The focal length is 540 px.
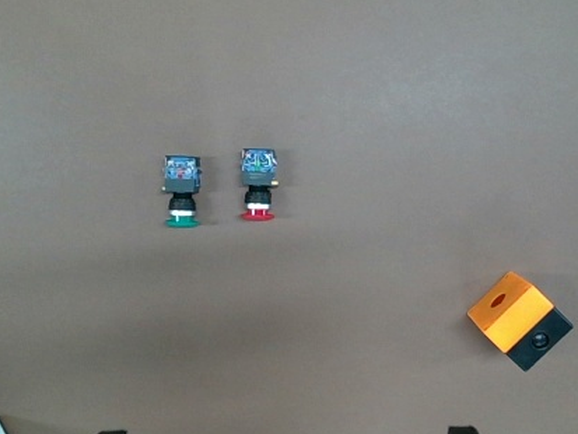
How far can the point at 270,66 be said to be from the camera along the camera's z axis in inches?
23.85

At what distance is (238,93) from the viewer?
612 millimetres

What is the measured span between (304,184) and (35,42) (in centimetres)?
33.5

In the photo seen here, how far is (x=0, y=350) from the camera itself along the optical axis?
67.0 centimetres

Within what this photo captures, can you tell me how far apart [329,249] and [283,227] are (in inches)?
2.33

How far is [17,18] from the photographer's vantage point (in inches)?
24.41

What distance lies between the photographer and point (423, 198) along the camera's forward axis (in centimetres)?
61.0

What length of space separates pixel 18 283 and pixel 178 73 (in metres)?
0.312

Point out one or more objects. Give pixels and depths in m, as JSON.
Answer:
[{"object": "red button", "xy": [256, 188], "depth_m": 0.599}]

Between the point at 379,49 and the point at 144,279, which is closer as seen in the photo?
the point at 379,49

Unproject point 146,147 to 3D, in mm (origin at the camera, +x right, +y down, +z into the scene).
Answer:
(-160, -78, 628)

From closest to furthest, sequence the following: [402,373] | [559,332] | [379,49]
[559,332] < [379,49] < [402,373]

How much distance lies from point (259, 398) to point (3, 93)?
0.459 meters

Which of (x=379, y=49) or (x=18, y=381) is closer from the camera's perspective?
(x=379, y=49)

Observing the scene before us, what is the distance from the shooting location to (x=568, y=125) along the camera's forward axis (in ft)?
1.926

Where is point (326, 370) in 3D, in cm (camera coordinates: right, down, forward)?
(4.6, 18.5, 64.4)

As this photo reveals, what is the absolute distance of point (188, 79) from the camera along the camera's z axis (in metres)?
0.614

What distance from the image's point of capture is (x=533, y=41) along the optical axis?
1.902ft
